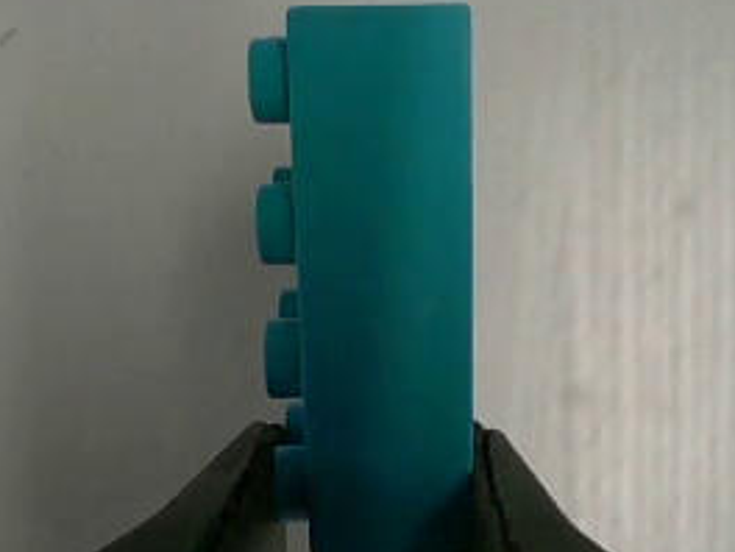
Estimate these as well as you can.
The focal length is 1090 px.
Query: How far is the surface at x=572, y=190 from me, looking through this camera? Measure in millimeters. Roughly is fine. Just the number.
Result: 238
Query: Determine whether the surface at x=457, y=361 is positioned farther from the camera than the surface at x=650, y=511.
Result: No
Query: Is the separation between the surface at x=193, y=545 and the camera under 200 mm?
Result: Yes
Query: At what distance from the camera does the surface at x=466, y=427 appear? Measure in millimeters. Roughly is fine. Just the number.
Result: 124
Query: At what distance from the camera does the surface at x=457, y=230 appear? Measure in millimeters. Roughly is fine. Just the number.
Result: 121
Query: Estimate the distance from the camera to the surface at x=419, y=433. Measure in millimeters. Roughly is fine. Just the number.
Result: 124
